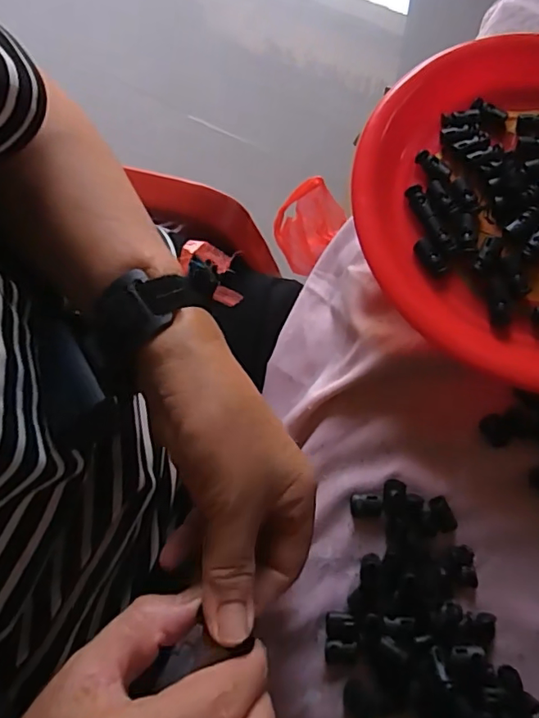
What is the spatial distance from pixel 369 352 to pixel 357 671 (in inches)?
7.35

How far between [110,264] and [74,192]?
0.150 ft

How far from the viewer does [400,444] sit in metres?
0.34

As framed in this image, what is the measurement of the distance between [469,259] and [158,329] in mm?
198

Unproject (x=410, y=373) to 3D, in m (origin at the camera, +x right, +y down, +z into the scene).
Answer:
(0.095, 0.007, 0.335)

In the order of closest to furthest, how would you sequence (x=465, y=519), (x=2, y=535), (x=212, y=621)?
(x=212, y=621)
(x=2, y=535)
(x=465, y=519)

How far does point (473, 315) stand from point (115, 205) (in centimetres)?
22.1

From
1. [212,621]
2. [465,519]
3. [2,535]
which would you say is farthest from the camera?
[465,519]

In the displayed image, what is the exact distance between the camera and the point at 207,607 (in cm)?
25.5

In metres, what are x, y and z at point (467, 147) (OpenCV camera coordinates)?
(0.138, -0.148, 0.331)

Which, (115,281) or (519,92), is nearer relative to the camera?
(115,281)

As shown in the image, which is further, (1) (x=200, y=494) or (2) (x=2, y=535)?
(2) (x=2, y=535)

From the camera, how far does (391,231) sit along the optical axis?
0.32 metres

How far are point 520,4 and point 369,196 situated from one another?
217 millimetres

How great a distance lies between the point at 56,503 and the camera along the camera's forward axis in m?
0.30

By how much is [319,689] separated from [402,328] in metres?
0.22

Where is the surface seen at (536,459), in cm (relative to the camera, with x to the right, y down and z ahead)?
(17.2, 6.2, 32.1)

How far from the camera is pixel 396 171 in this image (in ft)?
1.09

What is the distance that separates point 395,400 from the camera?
33.8cm

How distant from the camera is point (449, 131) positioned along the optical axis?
336 mm

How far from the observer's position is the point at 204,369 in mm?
254

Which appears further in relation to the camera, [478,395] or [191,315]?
[478,395]

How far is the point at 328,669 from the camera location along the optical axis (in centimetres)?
32.9
